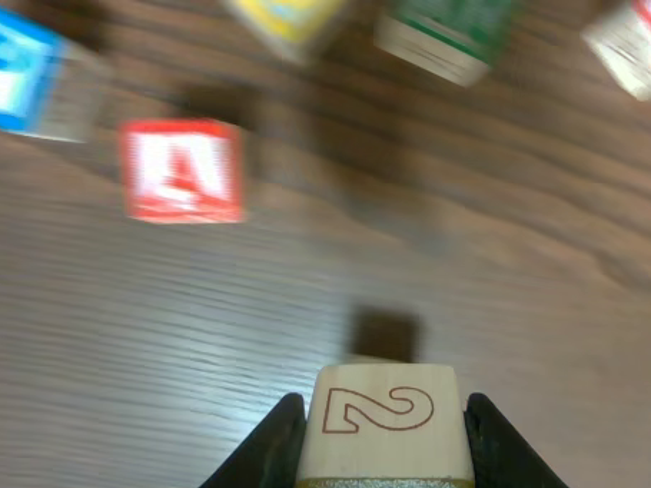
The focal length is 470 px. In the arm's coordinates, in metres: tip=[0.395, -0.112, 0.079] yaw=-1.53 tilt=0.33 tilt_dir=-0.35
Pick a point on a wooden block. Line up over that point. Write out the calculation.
Wooden block: pixel (381, 432)
Spot straight below the gripper: (372, 422)
Error right in the image ≈ 0.000 m
Error up in the image ≈ 0.005 m (as if seen from straight overhead; perspective puts the point's pixel below the landing spot)
Image right, in the arm's axes = (cos(yaw), sin(yaw)) = (cos(-1.53), sin(-1.53)) = (0.041, -0.999)
Image up, in the arm's axes = (-sin(yaw), cos(yaw)) = (0.999, 0.041)
Move = error right × image right + error up × image up = 0.000 × (0.041, -0.999) + 0.005 × (0.999, 0.041) = (0.005, 0.000) m
Goal = tip + move = (0.395, -0.112) + (0.005, 0.000) = (0.400, -0.112) m
Length of the move = √(0.005² + 0.000²) = 0.005 m
Lined up before moving (within 0.02 m)? 0.005 < 0.02, so yes
